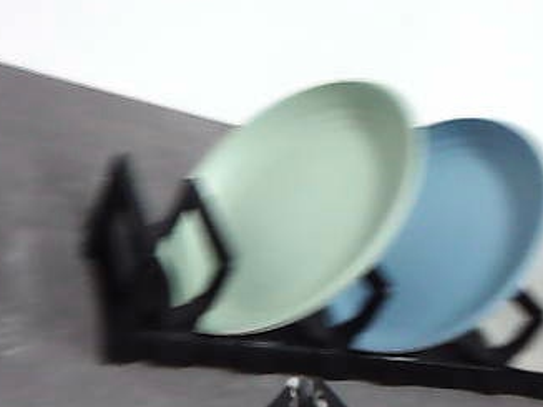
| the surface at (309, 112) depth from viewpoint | 56.0 centimeters |
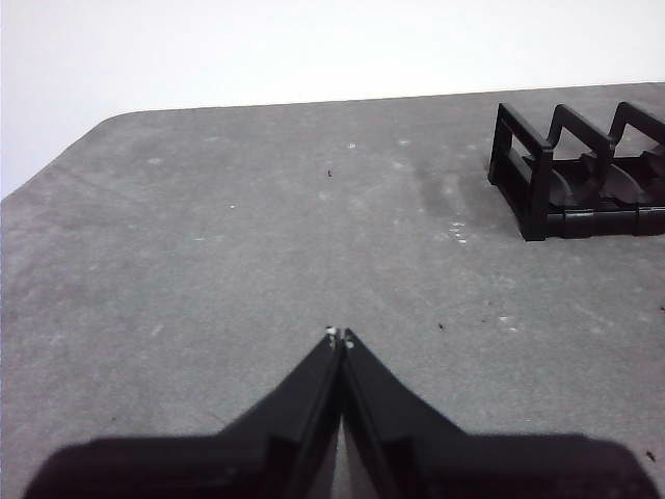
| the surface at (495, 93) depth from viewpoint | 73.6 centimeters |
